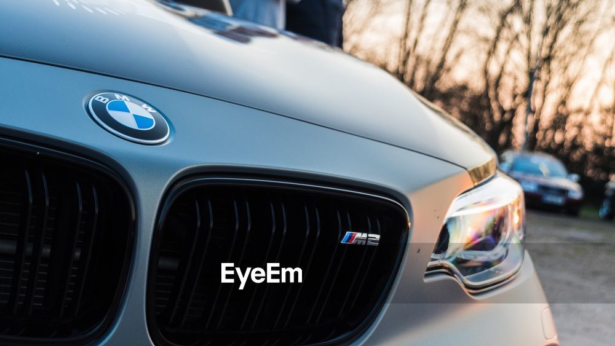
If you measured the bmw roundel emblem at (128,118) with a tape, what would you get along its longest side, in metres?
about 0.08 metres

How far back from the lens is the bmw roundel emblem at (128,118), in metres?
about 1.21 metres

